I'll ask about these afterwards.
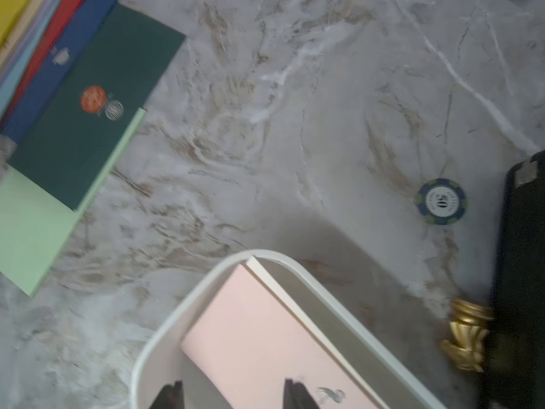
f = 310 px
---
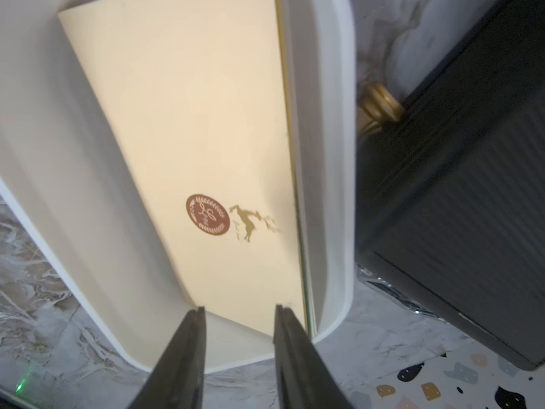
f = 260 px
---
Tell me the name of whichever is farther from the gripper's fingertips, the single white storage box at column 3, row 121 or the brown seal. single white storage box
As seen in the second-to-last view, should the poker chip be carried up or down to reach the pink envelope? down
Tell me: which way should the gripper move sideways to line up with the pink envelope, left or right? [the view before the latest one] right
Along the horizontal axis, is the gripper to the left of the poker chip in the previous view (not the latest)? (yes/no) yes
